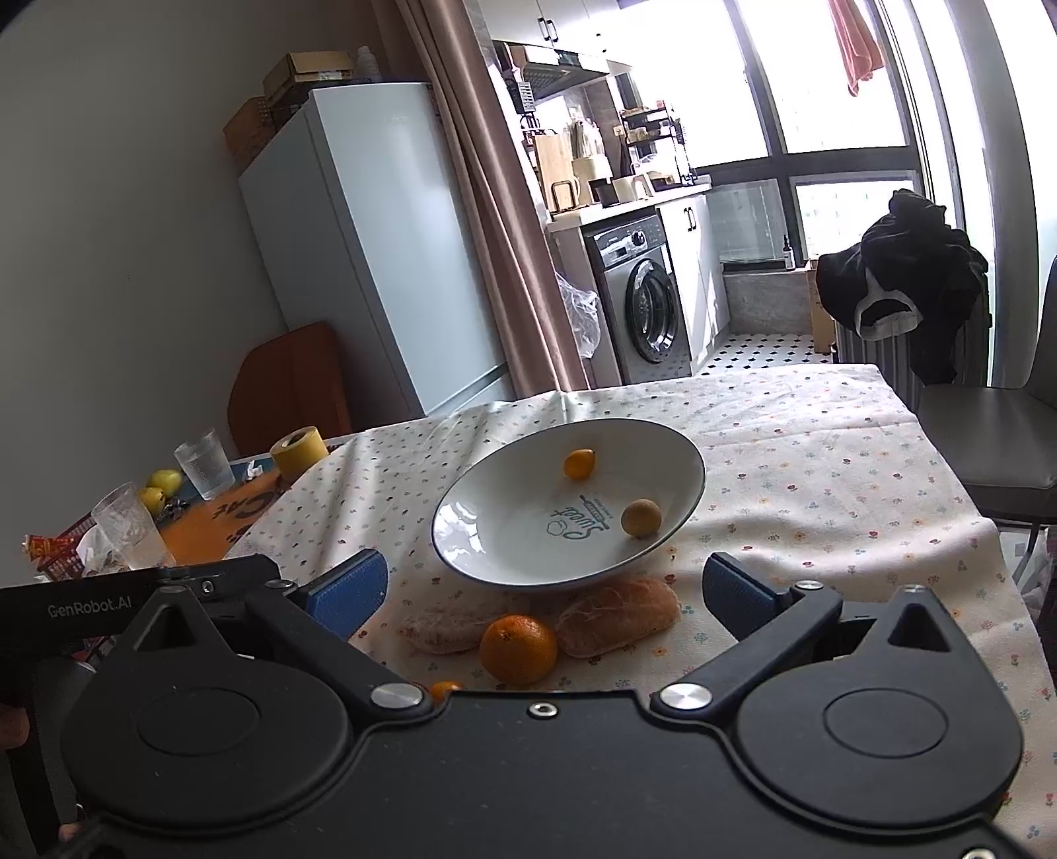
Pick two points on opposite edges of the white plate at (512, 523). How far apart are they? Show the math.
Actual size ≈ 20.2 cm
Edges: (438, 552), (700, 456)
Size in pixels = √((700 − 438)² + (552 − 456)²) = 279 px
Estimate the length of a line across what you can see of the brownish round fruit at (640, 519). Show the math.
Actual size ≈ 2.8 cm
Edges: (627, 533), (656, 504)
Size in pixels = √((656 − 627)² + (533 − 504)²) = 41 px
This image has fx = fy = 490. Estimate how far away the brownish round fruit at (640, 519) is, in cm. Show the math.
Depth = focal length × actual size ÷ size in pixels = 490 × 2.8 ÷ 41 = 33.5 cm
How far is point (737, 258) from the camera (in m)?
2.656
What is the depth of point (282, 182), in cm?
104.4
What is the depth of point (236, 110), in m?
1.086
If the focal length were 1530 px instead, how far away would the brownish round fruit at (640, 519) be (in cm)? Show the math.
Depth = focal length × actual size ÷ size in pixels = 1530 × 2.8 ÷ 41 = 104.5 cm
